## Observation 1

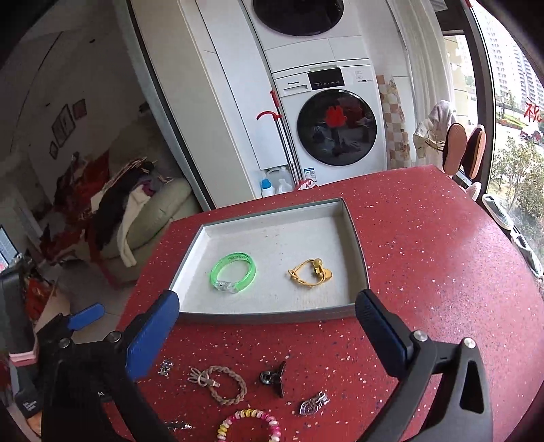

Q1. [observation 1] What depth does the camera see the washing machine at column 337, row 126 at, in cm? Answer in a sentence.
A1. Measured from the camera, the washing machine at column 337, row 126 is 107.7 cm away.

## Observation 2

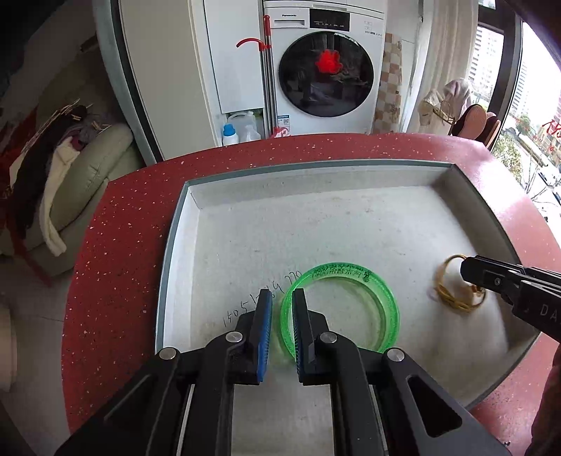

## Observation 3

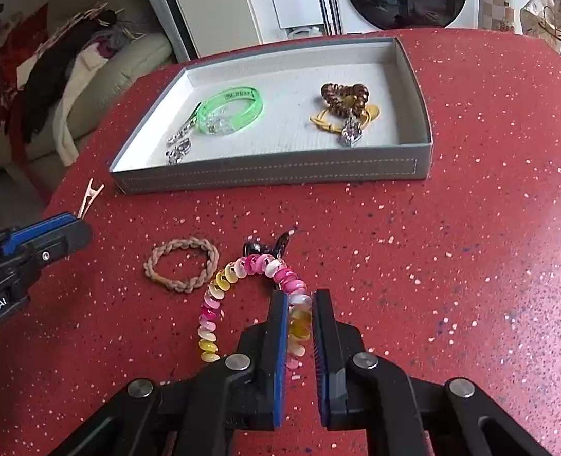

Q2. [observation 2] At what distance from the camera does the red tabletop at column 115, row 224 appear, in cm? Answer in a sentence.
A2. The estimated depth of the red tabletop at column 115, row 224 from the camera is 20.0 cm.

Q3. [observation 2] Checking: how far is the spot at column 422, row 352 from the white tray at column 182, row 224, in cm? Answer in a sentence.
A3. The 3D distance between the spot at column 422, row 352 and the white tray at column 182, row 224 comes to 19.9 cm.

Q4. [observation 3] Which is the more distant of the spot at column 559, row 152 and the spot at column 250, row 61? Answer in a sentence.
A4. Seen from the camera, of the spot at column 559, row 152 and the spot at column 250, row 61 the further one is the spot at column 250, row 61.

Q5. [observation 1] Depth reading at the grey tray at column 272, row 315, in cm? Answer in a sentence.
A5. The grey tray at column 272, row 315 sits 22.9 cm from the camera.

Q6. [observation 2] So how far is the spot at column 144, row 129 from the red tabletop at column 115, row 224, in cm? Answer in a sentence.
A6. The vector from the spot at column 144, row 129 to the red tabletop at column 115, row 224 has a length of 76.0 cm.

